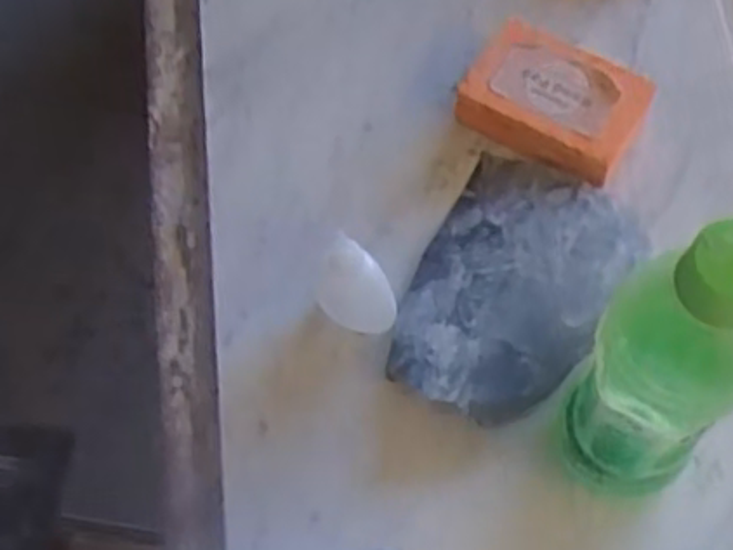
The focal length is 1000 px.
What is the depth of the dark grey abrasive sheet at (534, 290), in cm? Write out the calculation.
Endpoints: (580, 184), (446, 405)
Actual size ≈ 13.0 cm
Size in pixels = √((580 - 446)² + (405 - 184)²) = 258 px
Distance from the camera = focal length × actual size / size in pixels = 1000 × 13.0 / 258 = 50.4 cm
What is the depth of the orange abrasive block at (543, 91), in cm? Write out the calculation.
Endpoints: (471, 63), (634, 137)
Actual size ≈ 9.6 cm
Size in pixels = √((634 - 471)² + (137 - 63)²) = 179 px
Distance from the camera = focal length × actual size / size in pixels = 1000 × 9.6 / 179 = 53.6 cm
